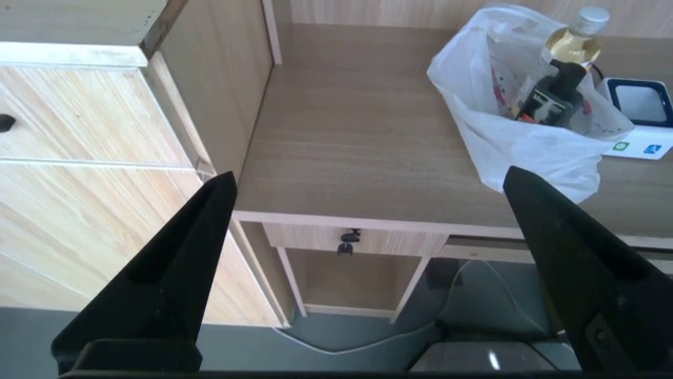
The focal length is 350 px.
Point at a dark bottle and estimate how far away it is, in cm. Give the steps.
Position in the image: (552, 104)
Opposite edges: (535, 84), (576, 110)
Span in pixels = √((576 − 535)² + (110 − 84)²) = 49 px
Real span ≈ 6.3 cm
Distance from the camera = focal length × real span / span in pixels = 350 × 6.3 / 49 = 45.0 cm
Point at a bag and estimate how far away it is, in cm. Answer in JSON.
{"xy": [489, 56], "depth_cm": 59.0}
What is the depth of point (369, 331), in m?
1.047
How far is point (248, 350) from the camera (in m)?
1.023
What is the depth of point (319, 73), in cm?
64.0
